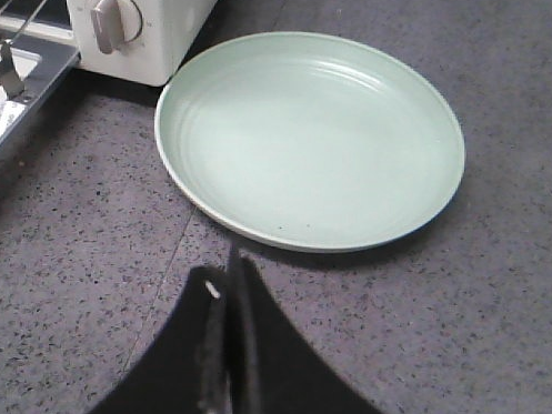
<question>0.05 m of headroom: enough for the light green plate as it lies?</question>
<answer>yes</answer>
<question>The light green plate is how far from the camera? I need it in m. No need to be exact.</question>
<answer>0.37 m</answer>
